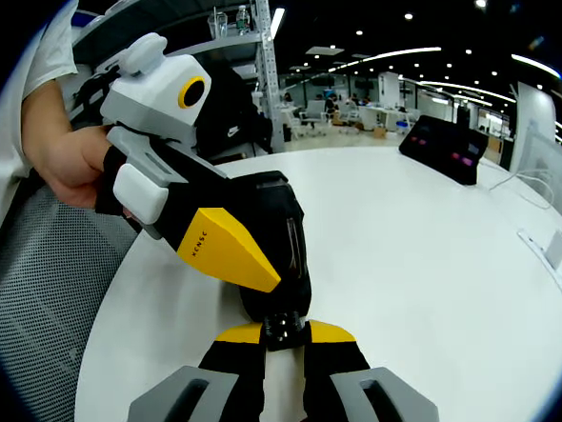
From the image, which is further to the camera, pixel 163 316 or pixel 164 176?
pixel 163 316

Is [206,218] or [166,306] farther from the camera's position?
[166,306]

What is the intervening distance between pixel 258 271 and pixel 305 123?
5105 millimetres

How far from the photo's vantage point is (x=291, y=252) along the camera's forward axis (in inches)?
4.65

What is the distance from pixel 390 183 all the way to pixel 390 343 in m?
0.283

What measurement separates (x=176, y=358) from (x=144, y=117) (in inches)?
6.47

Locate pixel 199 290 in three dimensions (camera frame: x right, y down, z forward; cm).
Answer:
(-7.6, 7.3, 16.7)

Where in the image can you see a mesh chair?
[26,266]

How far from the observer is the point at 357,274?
0.164m

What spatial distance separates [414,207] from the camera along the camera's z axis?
0.245 metres

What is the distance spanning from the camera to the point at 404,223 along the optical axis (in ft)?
0.713

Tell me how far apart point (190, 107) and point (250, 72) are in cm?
201.0

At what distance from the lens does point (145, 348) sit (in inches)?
4.29

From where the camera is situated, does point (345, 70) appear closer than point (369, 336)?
No

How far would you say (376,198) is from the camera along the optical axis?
277mm

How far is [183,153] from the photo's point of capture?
13.1 centimetres

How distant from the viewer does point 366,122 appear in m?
4.058

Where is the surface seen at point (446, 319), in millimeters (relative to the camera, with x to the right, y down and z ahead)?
(132, 85, 103)
